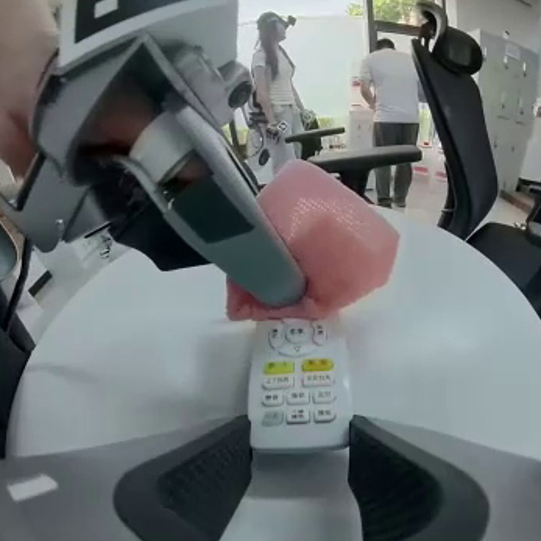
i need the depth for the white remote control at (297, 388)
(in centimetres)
The camera is 10.4 centimetres from the white remote control at (297, 388).
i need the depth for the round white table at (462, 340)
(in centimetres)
The camera is 15.8 centimetres from the round white table at (462, 340).
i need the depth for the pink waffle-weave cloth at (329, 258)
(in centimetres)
The camera is 11.3 centimetres from the pink waffle-weave cloth at (329, 258).
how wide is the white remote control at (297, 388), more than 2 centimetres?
yes
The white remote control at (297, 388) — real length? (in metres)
0.066 metres.
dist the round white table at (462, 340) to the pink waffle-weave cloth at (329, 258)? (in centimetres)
About 12.6 centimetres, straight-line.
